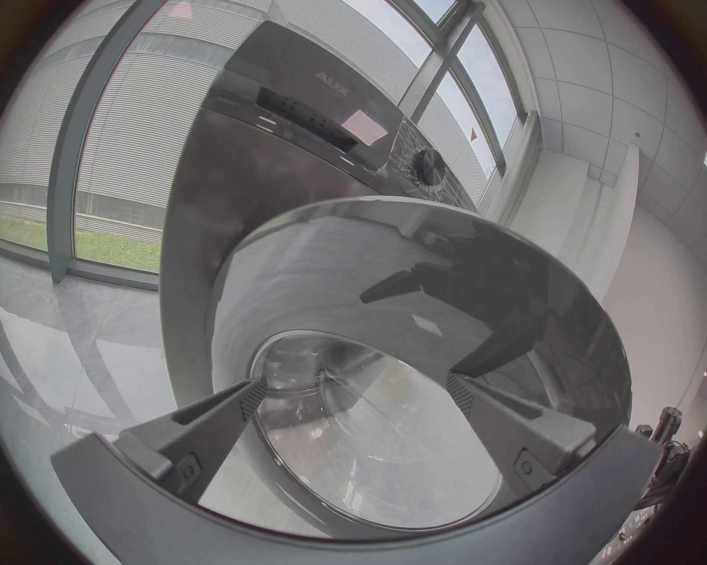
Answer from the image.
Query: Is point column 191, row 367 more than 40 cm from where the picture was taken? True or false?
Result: False.
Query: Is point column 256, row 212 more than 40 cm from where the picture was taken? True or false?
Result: False.
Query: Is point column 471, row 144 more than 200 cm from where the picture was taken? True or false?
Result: False.
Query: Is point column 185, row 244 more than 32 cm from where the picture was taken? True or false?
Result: False.
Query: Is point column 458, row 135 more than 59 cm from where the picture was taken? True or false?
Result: True.
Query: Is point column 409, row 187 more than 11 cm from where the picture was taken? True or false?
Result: True.
